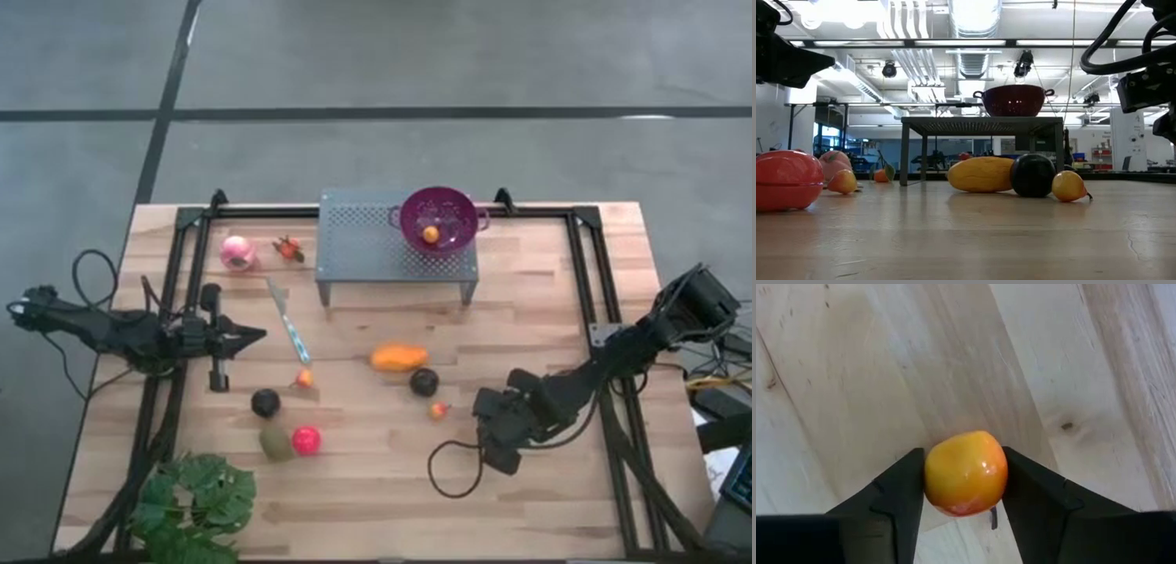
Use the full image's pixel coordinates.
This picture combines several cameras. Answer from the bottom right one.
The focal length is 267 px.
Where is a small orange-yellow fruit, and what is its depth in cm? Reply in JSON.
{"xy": [966, 472], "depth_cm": 8.2}
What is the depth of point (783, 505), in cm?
11.0
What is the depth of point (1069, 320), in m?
0.10
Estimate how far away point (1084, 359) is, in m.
0.10
